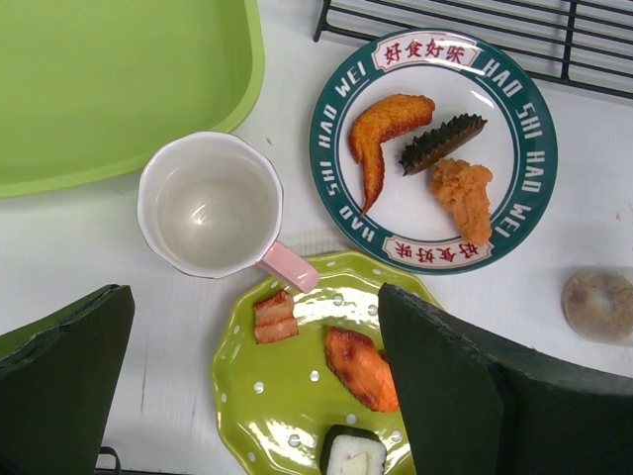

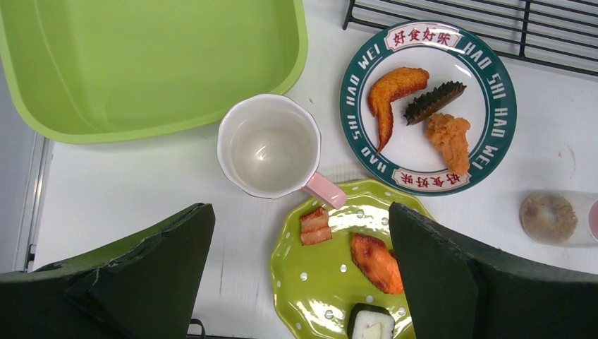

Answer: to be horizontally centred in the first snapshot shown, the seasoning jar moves left.
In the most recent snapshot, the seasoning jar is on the right.
